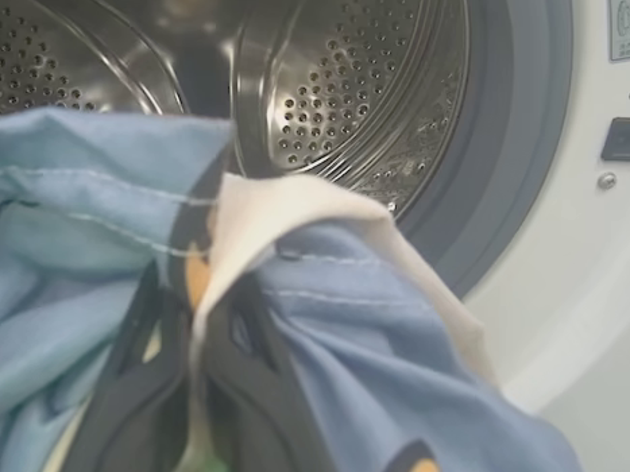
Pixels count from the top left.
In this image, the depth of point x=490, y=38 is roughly 31.0 centimetres.
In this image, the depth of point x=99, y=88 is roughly 59.0 centimetres.
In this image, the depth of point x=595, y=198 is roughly 34.5 centimetres.
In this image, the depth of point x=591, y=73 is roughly 30.9 centimetres.
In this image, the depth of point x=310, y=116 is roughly 66.1 centimetres.
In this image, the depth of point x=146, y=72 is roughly 58.9 centimetres.
